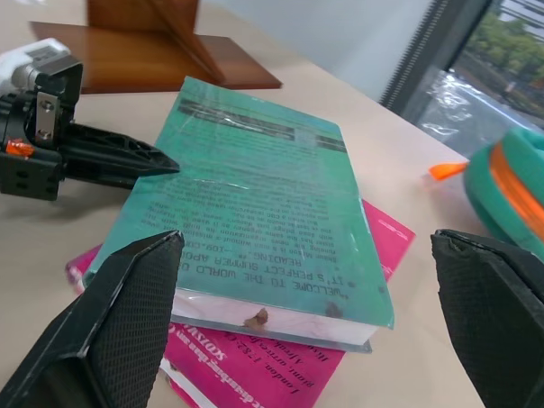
How much more remote from the camera is point (x=267, y=176) than point (x=197, y=369)?
93mm
Which of point (x=249, y=188) and point (x=49, y=68) is at the front, depth-wise?
point (x=49, y=68)
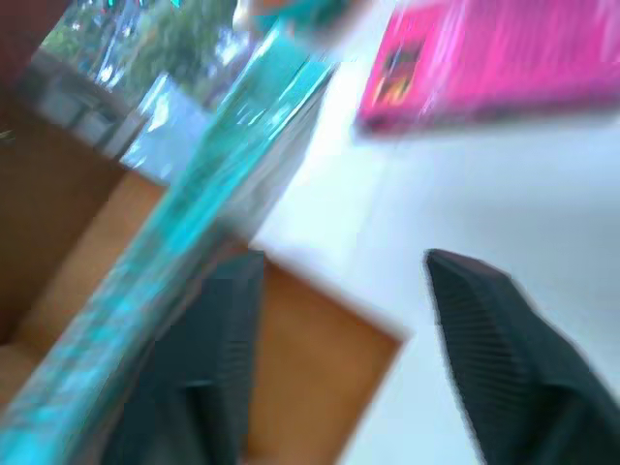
How much more remote from the camera is point (x=89, y=259) than point (x=511, y=334)?
221mm
Which of point (x=28, y=137) and point (x=525, y=39) is at the front, depth-wise?
point (x=28, y=137)
